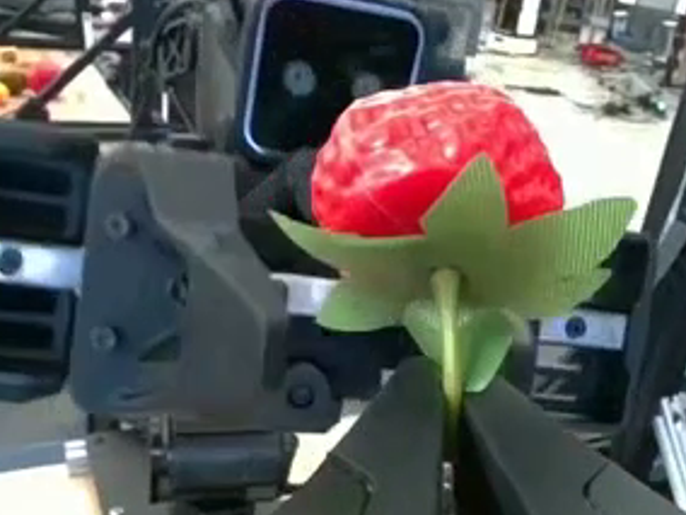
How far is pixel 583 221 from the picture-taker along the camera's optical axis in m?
0.09

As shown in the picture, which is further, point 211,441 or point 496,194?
point 211,441

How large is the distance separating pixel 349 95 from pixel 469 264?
12.8 cm

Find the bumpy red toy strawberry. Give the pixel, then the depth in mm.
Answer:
[428, 158], 95 mm

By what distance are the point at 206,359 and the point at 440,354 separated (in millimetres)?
57

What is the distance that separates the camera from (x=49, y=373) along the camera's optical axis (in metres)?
0.19

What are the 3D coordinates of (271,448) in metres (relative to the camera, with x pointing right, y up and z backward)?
(-0.043, -0.115, -0.473)

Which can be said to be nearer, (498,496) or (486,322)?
(498,496)

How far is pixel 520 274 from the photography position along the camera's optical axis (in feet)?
0.31

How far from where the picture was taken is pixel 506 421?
0.09m

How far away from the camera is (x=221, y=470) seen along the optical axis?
467 mm

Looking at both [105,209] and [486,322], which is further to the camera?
[105,209]

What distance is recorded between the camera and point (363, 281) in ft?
0.33

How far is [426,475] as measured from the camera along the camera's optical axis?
0.237 ft

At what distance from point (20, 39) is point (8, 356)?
2291mm

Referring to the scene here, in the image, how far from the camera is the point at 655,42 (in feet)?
15.81

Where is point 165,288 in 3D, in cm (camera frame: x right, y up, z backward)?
(-3.9, -0.7, -17.4)
